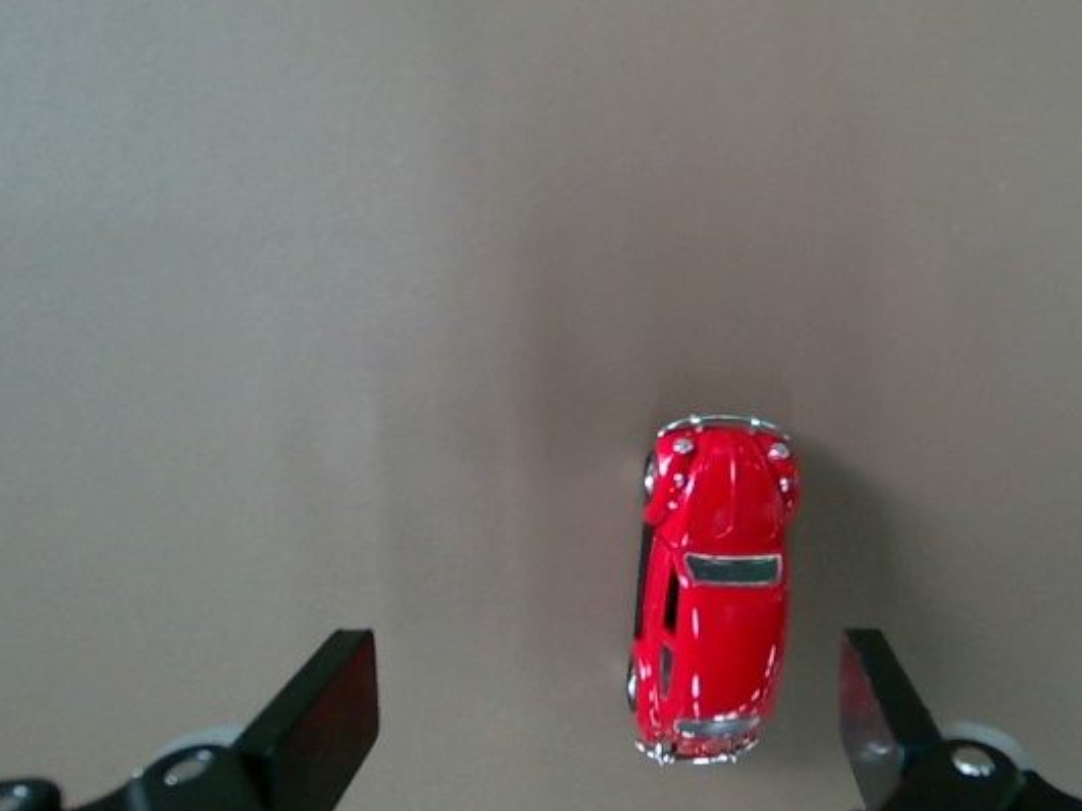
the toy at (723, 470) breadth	4.8 cm
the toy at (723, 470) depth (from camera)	24.5 cm
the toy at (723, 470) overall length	11.1 cm
